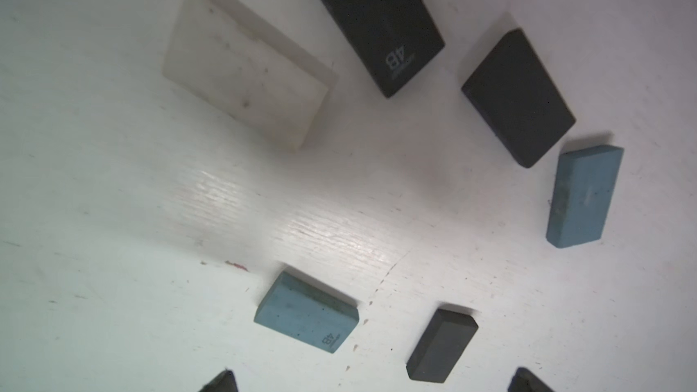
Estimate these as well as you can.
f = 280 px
> In the camera frame, which vertical direction should the end effector take to avoid the blue eraser located at <588, 168>: down or up?
A) up
B) down
B
> Measured directly from the gripper's fingertips, is the black eraser located at <512, 91> at most 5 centimetres away?
A) No
B) Yes
A
> Would the fingers be to the right of the blue eraser located at <588, 168> in this picture?
A) No
B) Yes
A
